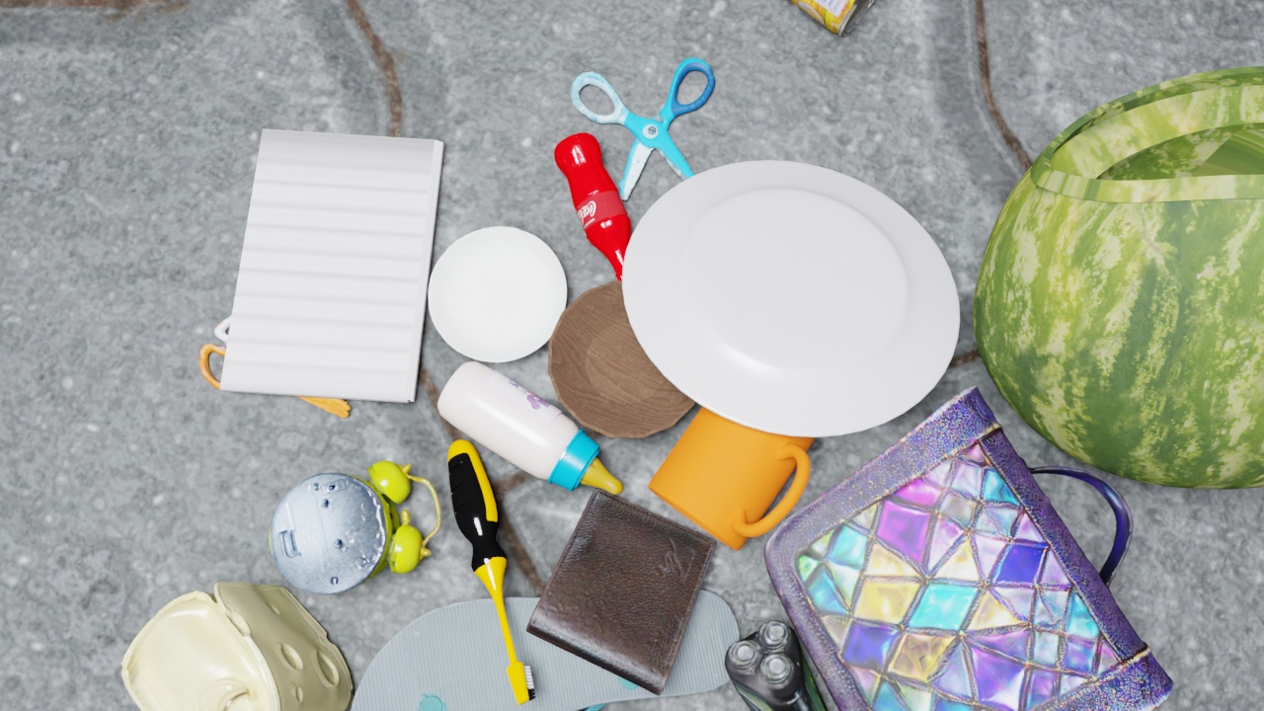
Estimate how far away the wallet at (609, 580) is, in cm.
62.4
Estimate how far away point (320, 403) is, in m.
0.680
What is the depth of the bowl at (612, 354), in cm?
67.2
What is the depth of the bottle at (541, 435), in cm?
65.4
